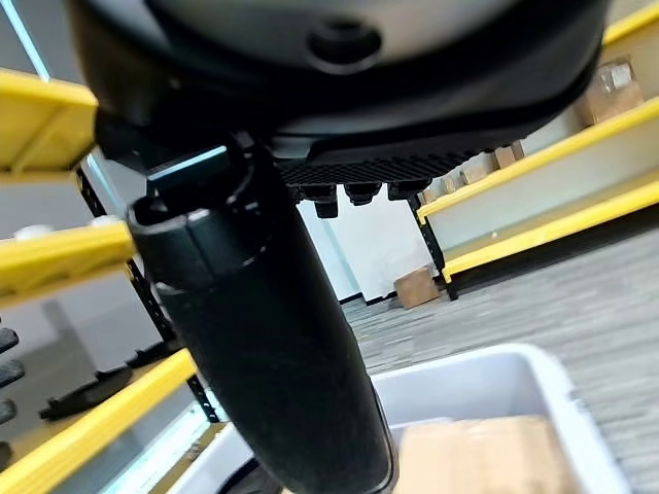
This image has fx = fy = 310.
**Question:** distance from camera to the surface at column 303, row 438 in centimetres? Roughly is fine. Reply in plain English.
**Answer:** Somewhere near 7 cm.

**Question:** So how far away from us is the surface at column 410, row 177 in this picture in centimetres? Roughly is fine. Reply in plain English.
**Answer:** About 8 cm.

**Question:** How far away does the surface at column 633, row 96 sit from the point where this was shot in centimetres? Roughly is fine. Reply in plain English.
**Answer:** I'd say 137 cm.

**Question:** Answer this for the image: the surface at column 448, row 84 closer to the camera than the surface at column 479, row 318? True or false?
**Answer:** true

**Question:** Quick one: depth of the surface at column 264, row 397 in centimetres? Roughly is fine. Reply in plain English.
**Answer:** Estimated at 7 cm.

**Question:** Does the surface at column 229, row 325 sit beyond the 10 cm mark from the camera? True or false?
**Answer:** false

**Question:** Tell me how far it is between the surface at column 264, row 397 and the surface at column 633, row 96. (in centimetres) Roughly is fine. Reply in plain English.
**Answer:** Roughly 204 cm in a straight line.

